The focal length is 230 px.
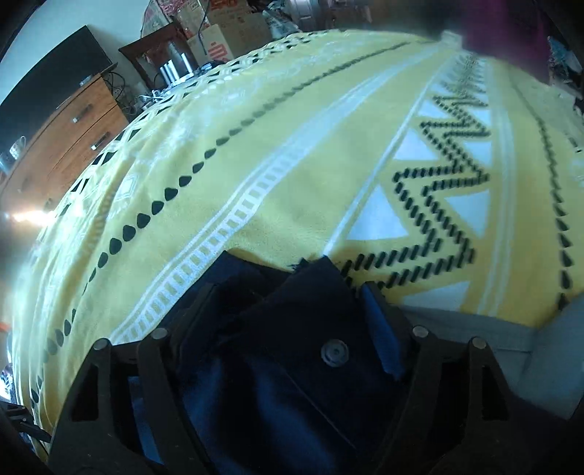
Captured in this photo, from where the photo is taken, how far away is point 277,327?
0.092 metres

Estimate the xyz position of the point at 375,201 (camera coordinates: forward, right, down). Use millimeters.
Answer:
(132, 55, -23)

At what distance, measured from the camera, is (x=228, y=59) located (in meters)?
1.120

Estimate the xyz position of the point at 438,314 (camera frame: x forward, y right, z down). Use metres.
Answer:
(0.088, 0.075, 0.039)

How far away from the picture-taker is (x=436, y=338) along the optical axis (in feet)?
0.203

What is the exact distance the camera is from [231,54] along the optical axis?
3.540ft

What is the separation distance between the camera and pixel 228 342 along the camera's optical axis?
92 mm

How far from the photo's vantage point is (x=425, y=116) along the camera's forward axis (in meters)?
0.174

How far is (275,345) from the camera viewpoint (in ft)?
0.287

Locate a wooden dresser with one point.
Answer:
(73,121)

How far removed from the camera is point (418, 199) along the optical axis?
0.413ft

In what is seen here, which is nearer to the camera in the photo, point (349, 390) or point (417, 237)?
point (349, 390)

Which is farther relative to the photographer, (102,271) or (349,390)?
(102,271)

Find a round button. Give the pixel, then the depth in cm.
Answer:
(334, 352), 8.3 cm

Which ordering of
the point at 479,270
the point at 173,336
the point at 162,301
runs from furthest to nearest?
the point at 162,301 > the point at 479,270 > the point at 173,336

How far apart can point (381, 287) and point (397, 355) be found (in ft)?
0.155

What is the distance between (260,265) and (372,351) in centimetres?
7.4

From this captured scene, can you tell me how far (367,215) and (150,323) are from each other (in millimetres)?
154

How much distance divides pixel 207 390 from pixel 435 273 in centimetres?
12.8
